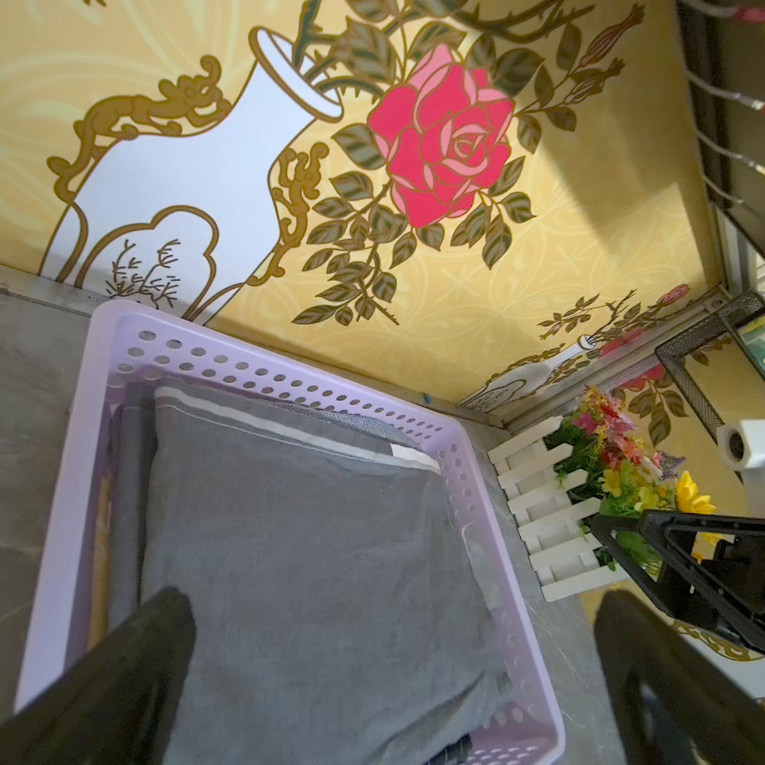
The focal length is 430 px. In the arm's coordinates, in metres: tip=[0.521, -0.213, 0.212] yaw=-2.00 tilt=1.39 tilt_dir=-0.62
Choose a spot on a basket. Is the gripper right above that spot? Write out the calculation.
Basket: at (144, 343)
Going straight down, the gripper lands at: (65, 745)
Error right in the picture ≈ -0.061 m (as if seen from straight overhead; perspective puts the point's pixel right of the landing spot)
Error up in the picture ≈ 0.156 m
Picture right, in the arm's axes = (cos(yaw), sin(yaw)) = (cos(-2.00), sin(-2.00)) = (-0.416, -0.909)
Picture up, in the arm's axes = (-sin(yaw), cos(yaw)) = (0.909, -0.416)
Move = error right × picture right + error up × picture up = -0.061 × (-0.416, -0.909) + 0.156 × (0.909, -0.416) = (0.167, -0.009) m
Goal = tip + move = (0.521, -0.213) + (0.167, -0.009) = (0.688, -0.222) m
Length of the move = √(0.167² + (-0.009)²) = 0.167 m
Lined up (within 0.02 m)? 0.167 ≥ 0.02, so no
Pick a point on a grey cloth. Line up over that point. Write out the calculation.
Grey cloth: at (348, 665)
Going straight down, the gripper lands at: (65, 745)
Error right in the picture ≈ 0.111 m
Error up in the picture ≈ 0.040 m
Picture right, in the arm's axes = (cos(yaw), sin(yaw)) = (cos(-2.00), sin(-2.00)) = (-0.416, -0.909)
Picture up, in the arm's axes = (-sin(yaw), cos(yaw)) = (0.909, -0.416)
Move = error right × picture right + error up × picture up = 0.111 × (-0.416, -0.909) + 0.040 × (0.909, -0.416) = (-0.010, -0.118) m
Goal = tip + move = (0.521, -0.213) + (-0.010, -0.118) = (0.511, -0.331) m
Length of the move = √((-0.010)² + (-0.118)²) = 0.118 m
Lined up before the move (within 0.02 m)? 0.118 ≥ 0.02, so no
